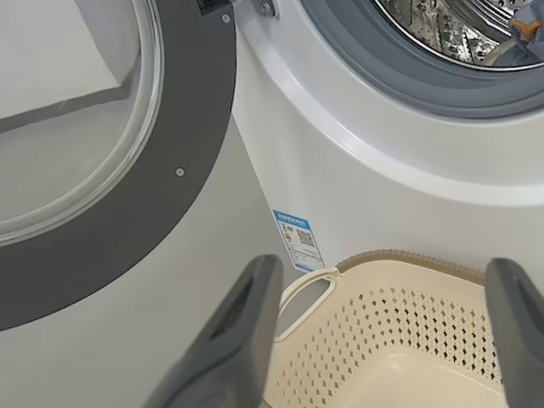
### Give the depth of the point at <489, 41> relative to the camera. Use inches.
24.9 inches

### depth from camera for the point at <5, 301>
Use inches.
19.1 inches

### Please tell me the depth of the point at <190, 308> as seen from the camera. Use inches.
31.4 inches

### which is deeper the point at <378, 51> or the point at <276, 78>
The point at <276, 78>

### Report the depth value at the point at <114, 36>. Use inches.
17.6 inches

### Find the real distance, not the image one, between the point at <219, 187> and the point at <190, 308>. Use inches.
13.6 inches

